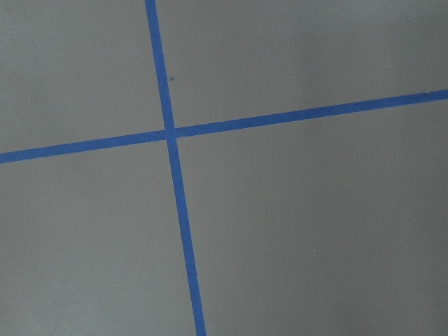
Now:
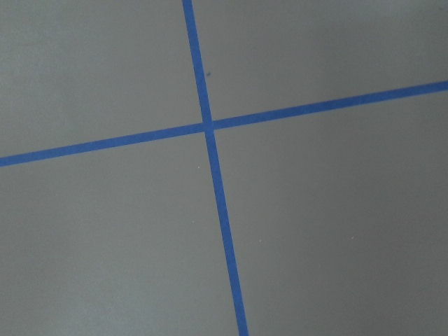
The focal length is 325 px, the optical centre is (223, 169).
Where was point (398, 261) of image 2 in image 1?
[360, 274]
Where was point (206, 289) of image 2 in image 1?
[166, 303]
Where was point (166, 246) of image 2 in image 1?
[124, 258]
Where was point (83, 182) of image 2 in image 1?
[35, 190]
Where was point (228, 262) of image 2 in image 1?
[189, 276]
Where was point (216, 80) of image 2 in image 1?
[180, 85]
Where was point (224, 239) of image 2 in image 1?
[185, 252]
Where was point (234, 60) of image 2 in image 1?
[199, 65]
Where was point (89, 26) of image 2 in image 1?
[43, 22]
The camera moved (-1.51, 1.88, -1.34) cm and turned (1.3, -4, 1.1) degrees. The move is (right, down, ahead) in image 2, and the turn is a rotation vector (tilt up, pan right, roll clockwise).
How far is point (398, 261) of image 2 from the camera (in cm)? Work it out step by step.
Match in image 1: (360, 274)
Lens distortion: small
Without the rotation = (360, 274) rotated by (-1.3, 4, -1.1) degrees = (391, 283)
Disparity in y = 283 - 261 = 22 px
Pixels from centre = 283 - 169 = 114 px
Depth = (focal length * move down - pixels from centre * move ahead) / disparity = (325 * 1.88 - 114 * (-1.34)) / 22 = (611 - (-152.76)) / 22 = 763.76 / 22 = 34.7 cm
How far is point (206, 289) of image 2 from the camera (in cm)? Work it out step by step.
Match in image 1: (166, 303)
Lens distortion: small
Without the rotation = (166, 303) rotated by (-1.3, 4, -1.1) degrees = (191, 311)
Disparity in y = 311 - 289 = 22 px
Pixels from centre = 311 - 169 = 142 px
Depth = (focal length * move down - pixels from centre * move ahead) / disparity = (325 * 1.88 - 142 * (-1.34)) / 22 = (611 - (-190.28)) / 22 = 801.28 / 22 = 36.4 cm
